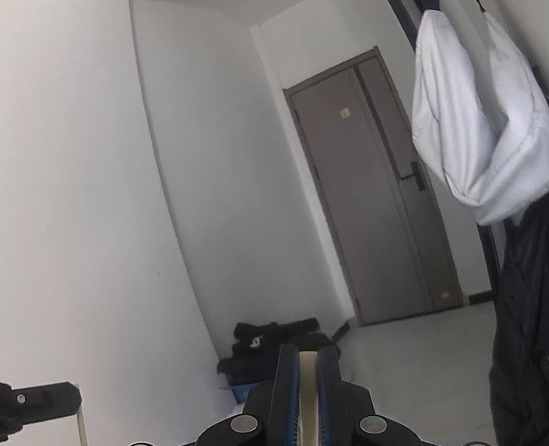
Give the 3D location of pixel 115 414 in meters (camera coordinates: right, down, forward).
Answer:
(-0.564, 0.627, 0.951)

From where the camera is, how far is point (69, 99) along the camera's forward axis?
1.177 metres

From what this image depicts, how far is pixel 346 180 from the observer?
2.586 meters

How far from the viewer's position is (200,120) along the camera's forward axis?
1.892 metres

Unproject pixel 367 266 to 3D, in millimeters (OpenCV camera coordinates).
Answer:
(719, 331, 2563)

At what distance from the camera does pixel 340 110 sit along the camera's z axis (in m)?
2.548

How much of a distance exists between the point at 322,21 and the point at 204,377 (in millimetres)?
2738

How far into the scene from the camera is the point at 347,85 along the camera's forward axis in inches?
98.26

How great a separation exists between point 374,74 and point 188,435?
2568 millimetres

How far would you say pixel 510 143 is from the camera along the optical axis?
303mm

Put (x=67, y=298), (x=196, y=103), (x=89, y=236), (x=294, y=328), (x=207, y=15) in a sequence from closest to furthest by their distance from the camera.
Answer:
(x=67, y=298) < (x=89, y=236) < (x=294, y=328) < (x=196, y=103) < (x=207, y=15)

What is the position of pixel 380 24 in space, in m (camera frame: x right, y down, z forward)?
(0.769, -1.585, 2.281)

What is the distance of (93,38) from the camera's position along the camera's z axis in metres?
1.335

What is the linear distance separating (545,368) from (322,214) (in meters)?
2.393

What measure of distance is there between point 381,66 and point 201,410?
2.497 meters

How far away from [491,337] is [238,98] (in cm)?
220.7

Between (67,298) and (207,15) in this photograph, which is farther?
(207,15)

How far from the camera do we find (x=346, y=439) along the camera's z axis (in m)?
0.070

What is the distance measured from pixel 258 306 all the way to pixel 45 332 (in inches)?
45.51

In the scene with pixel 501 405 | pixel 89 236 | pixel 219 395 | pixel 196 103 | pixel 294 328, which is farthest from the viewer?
pixel 196 103

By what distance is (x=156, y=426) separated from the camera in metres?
1.046

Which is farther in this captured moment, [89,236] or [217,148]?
[217,148]
